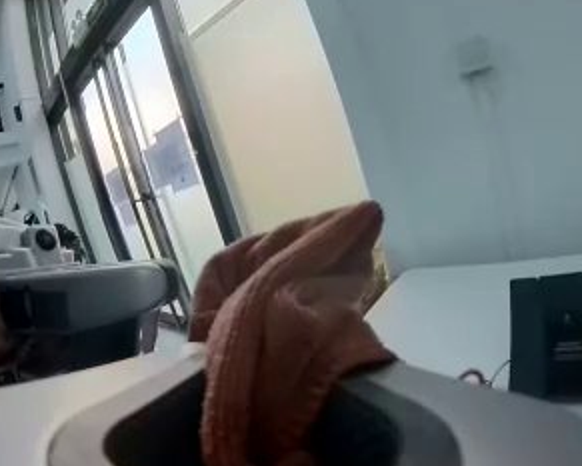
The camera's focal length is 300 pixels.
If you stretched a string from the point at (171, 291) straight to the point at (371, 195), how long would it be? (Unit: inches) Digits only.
30.5

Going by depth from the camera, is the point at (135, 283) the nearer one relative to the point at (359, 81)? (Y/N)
Y.

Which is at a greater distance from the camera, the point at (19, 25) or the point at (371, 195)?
point at (19, 25)

